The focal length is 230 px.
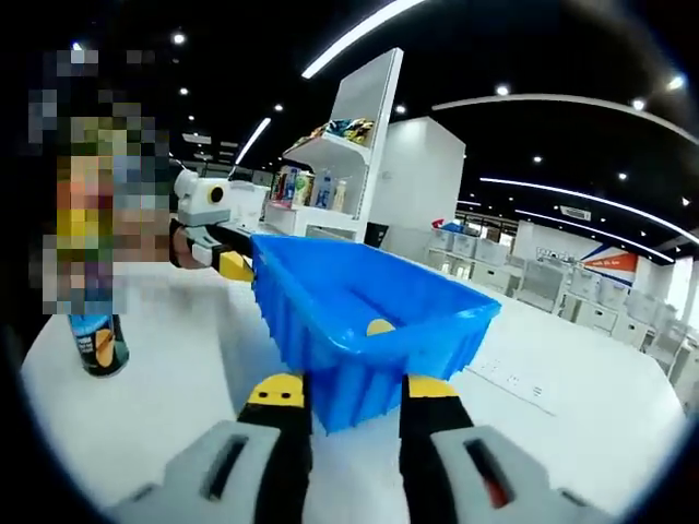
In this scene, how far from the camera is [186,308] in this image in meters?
0.257

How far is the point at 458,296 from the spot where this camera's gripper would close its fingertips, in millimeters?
108

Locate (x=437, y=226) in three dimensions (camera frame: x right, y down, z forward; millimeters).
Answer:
(920, -457, 2689)

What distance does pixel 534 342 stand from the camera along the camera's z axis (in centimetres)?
37.1

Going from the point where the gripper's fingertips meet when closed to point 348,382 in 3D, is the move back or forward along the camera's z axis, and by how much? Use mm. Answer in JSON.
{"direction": "back", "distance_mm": 38}

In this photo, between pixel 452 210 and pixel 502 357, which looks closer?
pixel 502 357

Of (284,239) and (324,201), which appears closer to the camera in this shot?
(284,239)

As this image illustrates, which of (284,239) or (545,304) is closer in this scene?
(284,239)

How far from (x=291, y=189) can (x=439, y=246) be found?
1944 millimetres

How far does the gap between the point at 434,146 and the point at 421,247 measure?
1.567 m

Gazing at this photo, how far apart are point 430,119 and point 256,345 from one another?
3.318m

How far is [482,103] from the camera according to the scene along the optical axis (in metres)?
2.066

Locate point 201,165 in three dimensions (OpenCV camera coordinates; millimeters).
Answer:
(-4556, -2807, 4961)

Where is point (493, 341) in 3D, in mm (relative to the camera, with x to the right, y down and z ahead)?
(243, 143, 362)

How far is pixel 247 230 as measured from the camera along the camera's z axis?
309 millimetres

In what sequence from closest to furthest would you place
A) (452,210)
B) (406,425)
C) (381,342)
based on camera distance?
(406,425), (381,342), (452,210)

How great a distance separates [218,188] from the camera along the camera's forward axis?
0.256m

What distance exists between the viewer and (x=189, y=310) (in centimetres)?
25.6

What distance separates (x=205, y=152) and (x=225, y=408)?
7.200m

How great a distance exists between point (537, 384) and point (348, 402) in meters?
0.307

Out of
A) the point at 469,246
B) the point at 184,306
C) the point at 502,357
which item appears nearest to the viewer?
the point at 184,306

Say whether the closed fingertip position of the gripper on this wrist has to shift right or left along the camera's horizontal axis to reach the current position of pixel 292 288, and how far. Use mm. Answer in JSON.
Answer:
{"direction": "left", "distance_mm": 50}

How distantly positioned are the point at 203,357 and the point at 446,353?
0.226 m

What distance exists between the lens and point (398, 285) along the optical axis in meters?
0.257

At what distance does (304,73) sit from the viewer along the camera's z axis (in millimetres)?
2012

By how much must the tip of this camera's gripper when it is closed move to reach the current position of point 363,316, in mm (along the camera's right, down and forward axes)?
(-10, 3, 128)

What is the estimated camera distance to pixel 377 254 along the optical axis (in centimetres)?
29.0
